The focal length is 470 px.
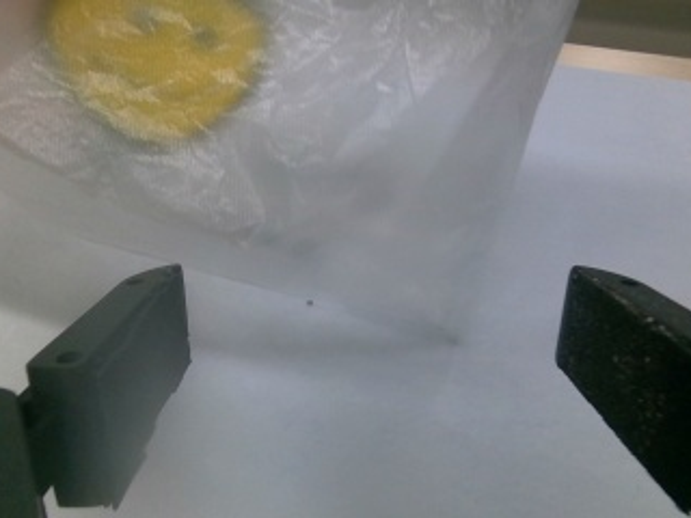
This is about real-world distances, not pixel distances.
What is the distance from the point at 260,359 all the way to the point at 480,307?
9.9cm

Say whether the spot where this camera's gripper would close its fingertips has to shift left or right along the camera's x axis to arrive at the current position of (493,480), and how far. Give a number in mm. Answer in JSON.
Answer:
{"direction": "right", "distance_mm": 45}

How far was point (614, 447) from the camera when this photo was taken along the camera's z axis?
16.8 centimetres

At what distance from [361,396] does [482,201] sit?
0.125 meters

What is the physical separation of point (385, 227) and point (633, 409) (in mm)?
164

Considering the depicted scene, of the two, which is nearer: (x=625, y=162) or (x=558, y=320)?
(x=558, y=320)

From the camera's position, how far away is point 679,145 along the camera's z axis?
0.295 metres

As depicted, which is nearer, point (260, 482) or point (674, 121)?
point (260, 482)

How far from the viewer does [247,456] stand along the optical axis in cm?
16.8

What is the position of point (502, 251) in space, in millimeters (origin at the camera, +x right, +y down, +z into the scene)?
(78, -4, 237)

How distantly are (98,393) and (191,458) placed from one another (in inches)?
4.66

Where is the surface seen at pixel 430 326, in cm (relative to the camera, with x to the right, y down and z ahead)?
(3.6, 2.9, 20.2)

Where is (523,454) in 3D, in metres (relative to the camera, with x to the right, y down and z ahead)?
(0.063, 0.069, 0.168)

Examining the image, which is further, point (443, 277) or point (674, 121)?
point (674, 121)

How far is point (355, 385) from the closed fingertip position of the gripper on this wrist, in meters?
0.086

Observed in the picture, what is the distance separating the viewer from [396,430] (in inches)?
6.85

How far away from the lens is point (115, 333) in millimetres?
71

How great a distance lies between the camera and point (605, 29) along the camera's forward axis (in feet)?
4.442

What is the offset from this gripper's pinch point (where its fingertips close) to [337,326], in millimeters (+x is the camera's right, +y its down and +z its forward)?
(-8, 23, 92)

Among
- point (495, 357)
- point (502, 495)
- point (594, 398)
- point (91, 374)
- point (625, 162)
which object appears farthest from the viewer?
point (625, 162)

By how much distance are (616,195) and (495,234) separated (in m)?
0.080

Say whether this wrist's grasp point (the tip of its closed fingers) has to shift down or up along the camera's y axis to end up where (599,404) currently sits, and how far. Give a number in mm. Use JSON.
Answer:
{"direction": "down", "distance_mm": 20}

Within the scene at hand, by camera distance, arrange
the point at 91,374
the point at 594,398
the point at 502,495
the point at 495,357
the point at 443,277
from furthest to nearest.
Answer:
the point at 443,277 > the point at 495,357 > the point at 502,495 > the point at 594,398 > the point at 91,374

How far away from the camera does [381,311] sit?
0.208m

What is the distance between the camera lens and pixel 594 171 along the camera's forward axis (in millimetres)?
280

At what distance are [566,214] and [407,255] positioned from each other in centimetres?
9.4

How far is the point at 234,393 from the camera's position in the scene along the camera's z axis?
0.609 feet
